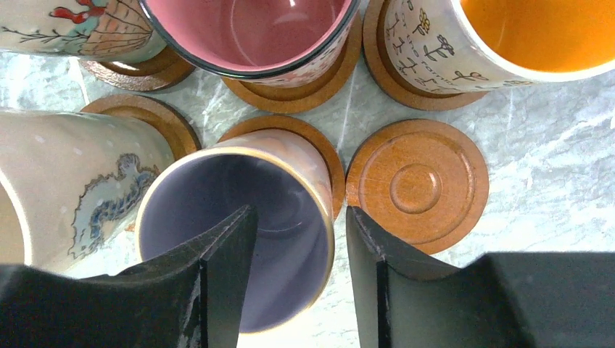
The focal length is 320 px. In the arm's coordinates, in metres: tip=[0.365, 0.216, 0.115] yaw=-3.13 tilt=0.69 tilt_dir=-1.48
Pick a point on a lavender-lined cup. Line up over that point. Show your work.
Lavender-lined cup: pixel (261, 170)
Where the gripper would land: (315, 172)
Gap right in the picture ~ -0.042 m
Gap up in the picture ~ 0.002 m
Picture right, in the arm's axes = (cos(yaw), sin(yaw)) = (cos(-3.13), sin(-3.13)) = (-1.000, -0.012)
Picture up, in the arm's axes = (-sin(yaw), cos(yaw)) = (0.012, -1.000)
Move = gap right * picture right + gap up * picture up = -0.042 * (-1.000, -0.012) + 0.002 * (0.012, -1.000) = (0.042, -0.001) m
Goal = tip + move = (0.365, 0.216) + (0.042, -0.001) = (0.407, 0.215) m
Length of the move = sqrt(0.042**2 + (-0.001)**2) = 0.042 m
Lined up before moving (within 0.02 m)? 0.042 >= 0.02, so no
